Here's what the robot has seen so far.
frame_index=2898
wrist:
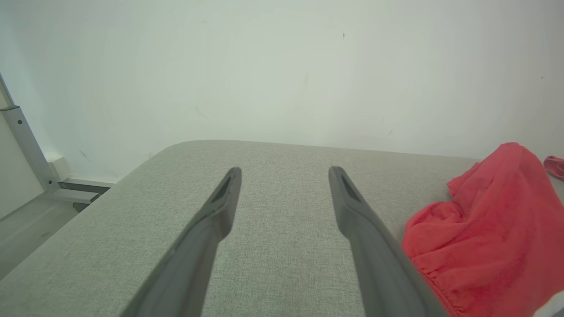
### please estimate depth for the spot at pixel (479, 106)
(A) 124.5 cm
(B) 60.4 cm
(B)

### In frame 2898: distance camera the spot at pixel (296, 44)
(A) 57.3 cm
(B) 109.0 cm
(A)

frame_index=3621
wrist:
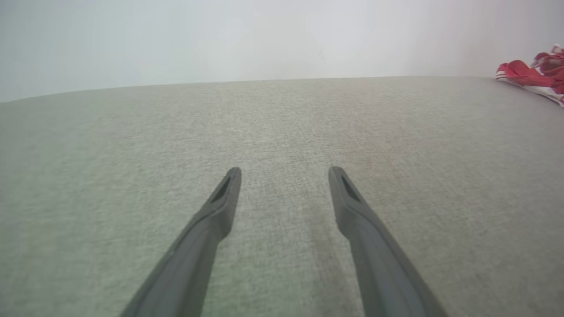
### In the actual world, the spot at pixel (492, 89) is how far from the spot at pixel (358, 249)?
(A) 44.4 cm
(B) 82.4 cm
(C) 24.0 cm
(A)

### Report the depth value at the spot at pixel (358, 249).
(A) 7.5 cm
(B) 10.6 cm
(A)

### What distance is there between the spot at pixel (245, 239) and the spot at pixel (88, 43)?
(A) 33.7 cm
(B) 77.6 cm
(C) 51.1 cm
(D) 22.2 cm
(C)

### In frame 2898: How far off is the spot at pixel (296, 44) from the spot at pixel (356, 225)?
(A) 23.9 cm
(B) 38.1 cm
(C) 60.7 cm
(C)

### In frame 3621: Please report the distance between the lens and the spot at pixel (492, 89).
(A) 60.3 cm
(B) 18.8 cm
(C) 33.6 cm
(C)

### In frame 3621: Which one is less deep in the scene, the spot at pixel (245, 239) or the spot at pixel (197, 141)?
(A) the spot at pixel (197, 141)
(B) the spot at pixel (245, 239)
(B)

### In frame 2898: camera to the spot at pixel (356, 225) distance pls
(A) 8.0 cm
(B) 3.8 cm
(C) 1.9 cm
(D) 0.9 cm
(A)

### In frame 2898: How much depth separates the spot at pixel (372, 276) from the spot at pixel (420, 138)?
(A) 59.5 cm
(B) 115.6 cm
(A)

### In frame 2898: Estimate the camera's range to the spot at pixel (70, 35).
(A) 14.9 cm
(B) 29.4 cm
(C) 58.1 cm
(C)

